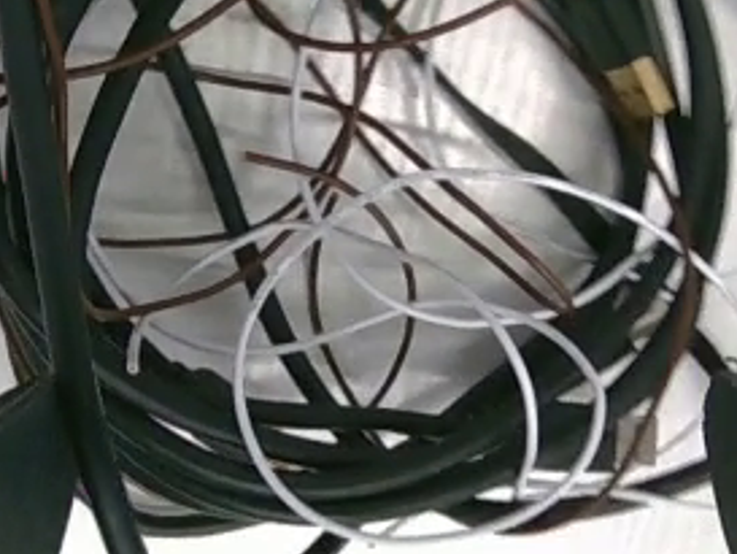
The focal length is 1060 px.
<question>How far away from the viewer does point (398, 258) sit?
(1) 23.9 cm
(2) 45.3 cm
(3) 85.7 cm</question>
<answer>1</answer>
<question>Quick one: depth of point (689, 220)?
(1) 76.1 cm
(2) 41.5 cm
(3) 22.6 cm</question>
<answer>3</answer>
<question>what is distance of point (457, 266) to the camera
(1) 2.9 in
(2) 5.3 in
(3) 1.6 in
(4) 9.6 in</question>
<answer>4</answer>
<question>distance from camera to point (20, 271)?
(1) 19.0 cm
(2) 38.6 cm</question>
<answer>1</answer>
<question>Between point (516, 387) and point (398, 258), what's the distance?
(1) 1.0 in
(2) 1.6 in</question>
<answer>2</answer>
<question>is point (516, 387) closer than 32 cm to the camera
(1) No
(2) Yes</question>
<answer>2</answer>
